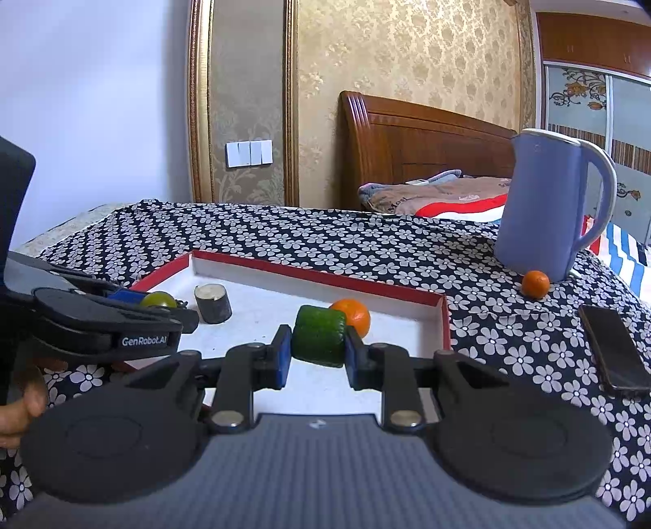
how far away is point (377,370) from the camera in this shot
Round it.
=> around 0.09 meters
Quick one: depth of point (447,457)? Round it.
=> around 0.04 meters
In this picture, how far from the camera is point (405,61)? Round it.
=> around 1.29 meters
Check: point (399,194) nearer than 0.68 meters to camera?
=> no
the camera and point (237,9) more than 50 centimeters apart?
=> yes
